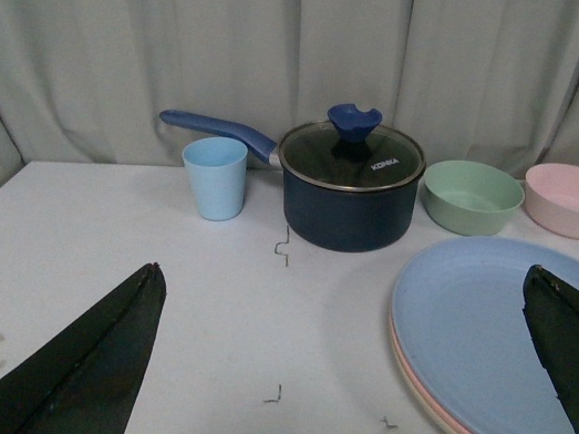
[request] To aim straight at the light blue plate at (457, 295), how far up or down in the tool frame should the gripper travel? Report lengths in inches. Return JSON. Positive means down.
[reply] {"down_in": 9.9}
[request] What direction, left or right, puts the gripper in line with the pot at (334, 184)? Return JSON.
[reply] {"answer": "right"}
[request] Estimate the camera's range to the light blue plate. Report lengths in inches. Return JSON.
[reply] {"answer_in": 17.1}
